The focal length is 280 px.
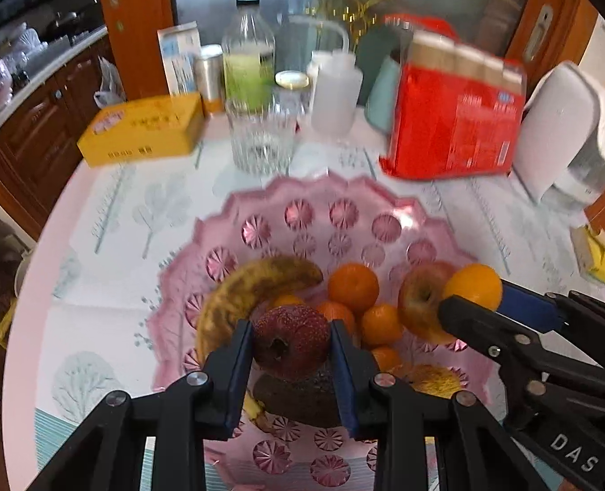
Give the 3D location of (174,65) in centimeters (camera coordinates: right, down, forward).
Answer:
(-19.8, -29.2, 33.6)

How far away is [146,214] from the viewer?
0.939ft

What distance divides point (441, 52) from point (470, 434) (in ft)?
1.174

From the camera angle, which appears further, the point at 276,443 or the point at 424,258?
the point at 424,258

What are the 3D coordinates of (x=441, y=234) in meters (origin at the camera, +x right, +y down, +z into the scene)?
(0.131, -0.011, 0.236)

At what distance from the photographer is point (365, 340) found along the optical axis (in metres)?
0.219

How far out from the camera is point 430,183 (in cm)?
36.6

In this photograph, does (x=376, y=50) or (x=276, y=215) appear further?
(x=376, y=50)

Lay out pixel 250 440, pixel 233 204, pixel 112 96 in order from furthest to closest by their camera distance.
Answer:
pixel 112 96
pixel 233 204
pixel 250 440

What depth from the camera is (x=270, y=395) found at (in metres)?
0.167

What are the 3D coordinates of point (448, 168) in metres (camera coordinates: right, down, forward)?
(0.203, -0.108, 0.333)

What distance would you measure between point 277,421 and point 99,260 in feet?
0.825

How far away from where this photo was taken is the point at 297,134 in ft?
1.255

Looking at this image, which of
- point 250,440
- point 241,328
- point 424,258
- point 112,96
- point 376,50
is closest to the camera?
point 241,328

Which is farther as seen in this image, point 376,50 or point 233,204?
point 376,50

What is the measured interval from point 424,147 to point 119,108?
1.486 ft

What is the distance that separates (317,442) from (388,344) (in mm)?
101

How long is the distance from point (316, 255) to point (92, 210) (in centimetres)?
29.3

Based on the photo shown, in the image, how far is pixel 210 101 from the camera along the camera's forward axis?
37.0 centimetres

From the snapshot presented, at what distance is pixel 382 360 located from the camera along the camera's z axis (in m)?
0.197

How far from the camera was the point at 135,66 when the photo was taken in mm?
357

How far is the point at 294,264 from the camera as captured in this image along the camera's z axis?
22.5cm

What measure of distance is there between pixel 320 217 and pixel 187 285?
13.6 cm
